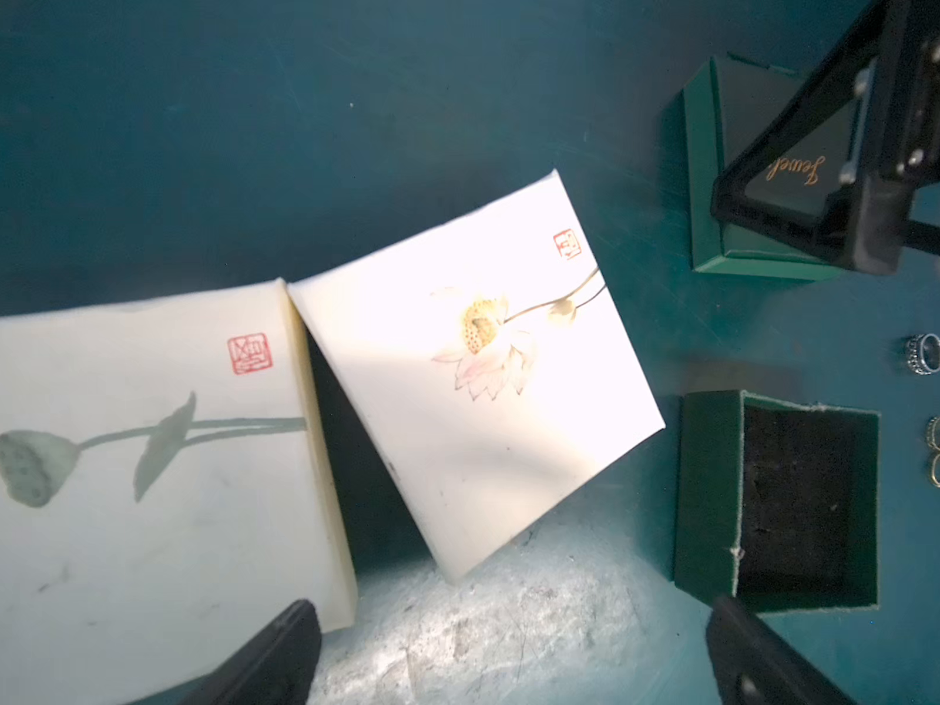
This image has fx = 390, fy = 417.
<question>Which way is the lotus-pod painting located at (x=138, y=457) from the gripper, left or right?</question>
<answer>With the gripper as reference, the lotus-pod painting located at (x=138, y=457) sits to the left.</answer>
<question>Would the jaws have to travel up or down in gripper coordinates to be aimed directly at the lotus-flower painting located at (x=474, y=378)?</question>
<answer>In the gripper frame, pointing straight at the lotus-flower painting located at (x=474, y=378) requires the gripper to move up.</answer>
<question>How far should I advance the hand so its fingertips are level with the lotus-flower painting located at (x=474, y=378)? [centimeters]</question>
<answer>In the pointing direction, the distance still to close between the jaws and the lotus-flower painting located at (x=474, y=378) is 4.2 centimetres.</answer>
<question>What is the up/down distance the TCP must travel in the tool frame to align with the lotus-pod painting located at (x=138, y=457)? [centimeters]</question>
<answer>Looking through the wrist camera, the vertical separation between the gripper's forward line and the lotus-pod painting located at (x=138, y=457) is 3.0 centimetres up.</answer>
